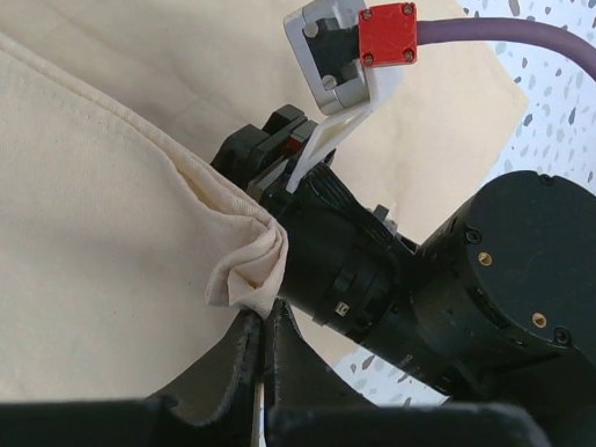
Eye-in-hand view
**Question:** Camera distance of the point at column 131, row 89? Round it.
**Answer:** About 0.27 meters

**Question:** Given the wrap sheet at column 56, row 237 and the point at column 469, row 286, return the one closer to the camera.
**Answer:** The point at column 469, row 286

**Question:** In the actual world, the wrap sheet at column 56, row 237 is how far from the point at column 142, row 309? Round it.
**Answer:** About 0.07 meters

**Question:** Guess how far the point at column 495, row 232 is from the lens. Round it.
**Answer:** About 0.14 meters

